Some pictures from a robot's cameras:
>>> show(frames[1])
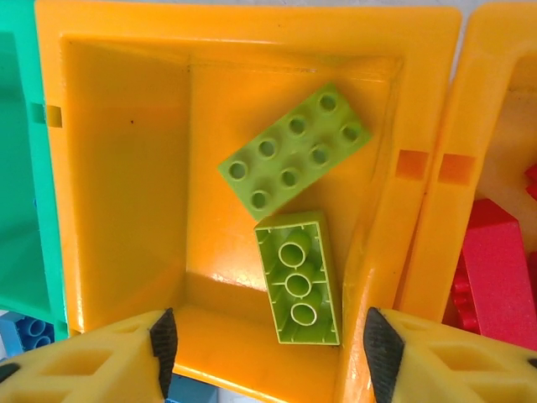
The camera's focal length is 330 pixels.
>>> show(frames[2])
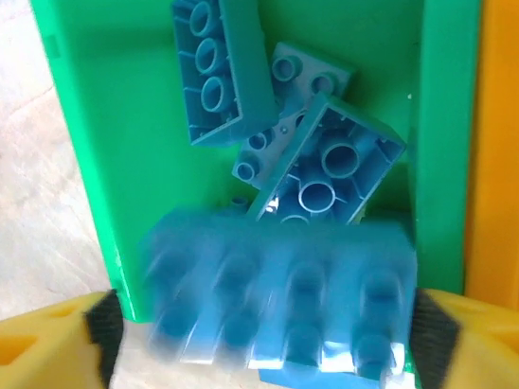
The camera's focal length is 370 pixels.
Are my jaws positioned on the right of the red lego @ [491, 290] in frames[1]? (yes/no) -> No
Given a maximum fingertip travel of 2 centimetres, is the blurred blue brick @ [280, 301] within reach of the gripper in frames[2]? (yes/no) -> Yes
